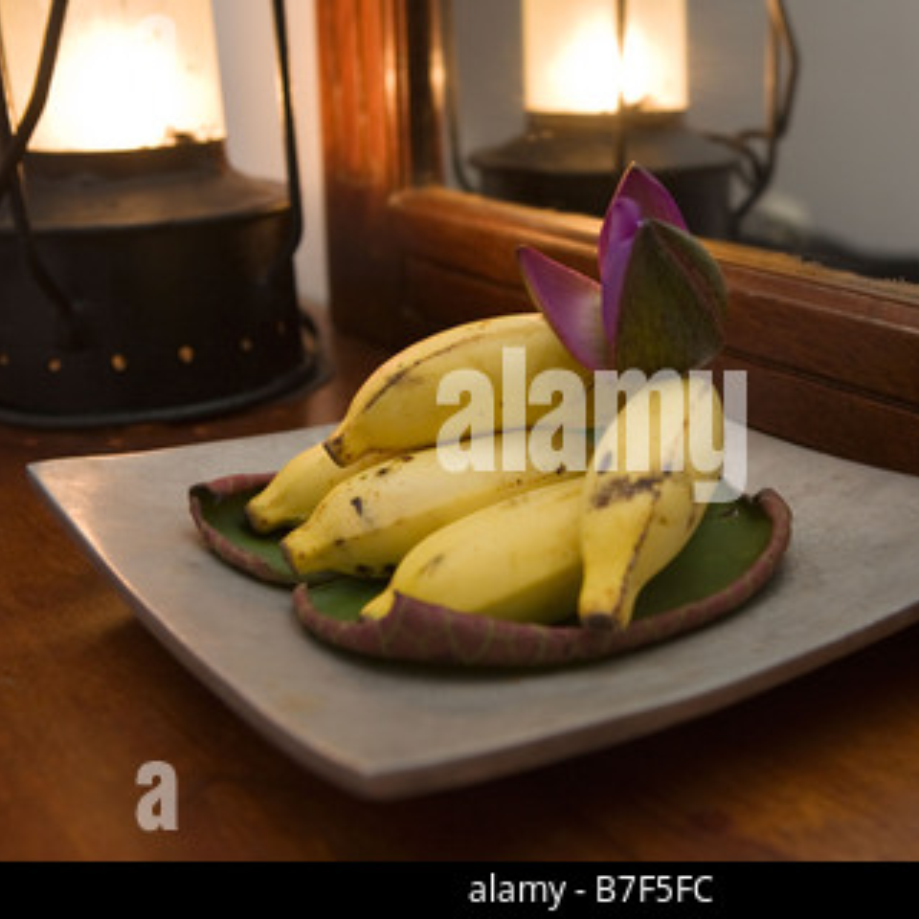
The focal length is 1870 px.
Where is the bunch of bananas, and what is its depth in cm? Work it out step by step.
Location: (506, 492)
Opposite edges: (248, 504), (719, 469)
Size in pixels = √((719 − 248)² + (504 − 469)²) = 472 px
True size ≈ 14.3 cm
Distance = focal length × true size ÷ size in pixels = 1870 × 14.3 ÷ 472 = 56.7 cm
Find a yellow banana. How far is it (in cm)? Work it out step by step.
Location: (420, 501)
Opposite edges: (282, 552), (584, 435)
Size in pixels = √((584 − 282)² + (552 − 435)²) = 324 px
True size ≈ 9.9 cm
Distance = focal length × true size ÷ size in pixels = 1870 × 9.9 ÷ 324 = 57.1 cm
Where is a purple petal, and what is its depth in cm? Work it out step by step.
Location: (616, 262)
Opposite edges: (610, 357), (624, 199)
Size in pixels = √((624 − 610)² + (357 − 199)²) = 159 px
True size ≈ 4.7 cm
Distance = focal length × true size ÷ size in pixels = 1870 × 4.7 ÷ 159 = 55.3 cm
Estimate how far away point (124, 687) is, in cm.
58.1
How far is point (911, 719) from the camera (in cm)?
56.0
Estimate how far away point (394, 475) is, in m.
0.576
